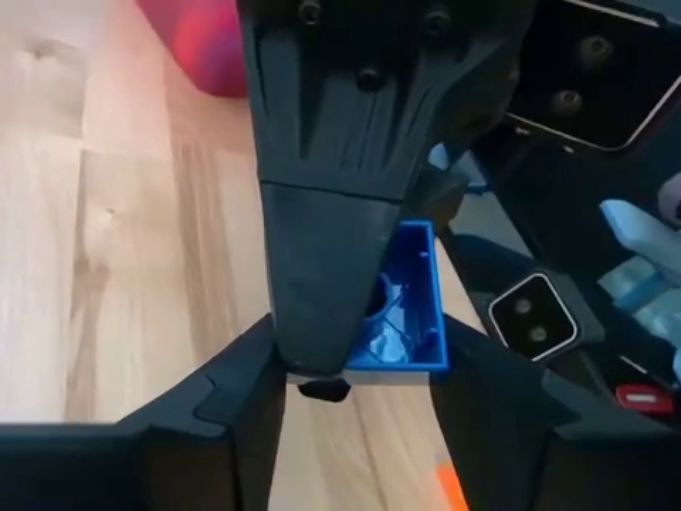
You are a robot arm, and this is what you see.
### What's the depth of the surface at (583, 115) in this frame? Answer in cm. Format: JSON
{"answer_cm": 14.3}

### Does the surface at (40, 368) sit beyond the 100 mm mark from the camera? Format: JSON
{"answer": true}

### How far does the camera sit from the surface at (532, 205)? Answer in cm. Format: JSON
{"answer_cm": 215.6}

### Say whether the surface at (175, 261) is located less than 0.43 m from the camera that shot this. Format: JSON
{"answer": true}

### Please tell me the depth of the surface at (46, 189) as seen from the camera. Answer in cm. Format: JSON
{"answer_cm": 20.5}

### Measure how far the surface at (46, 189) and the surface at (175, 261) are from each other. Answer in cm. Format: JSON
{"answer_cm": 6.8}

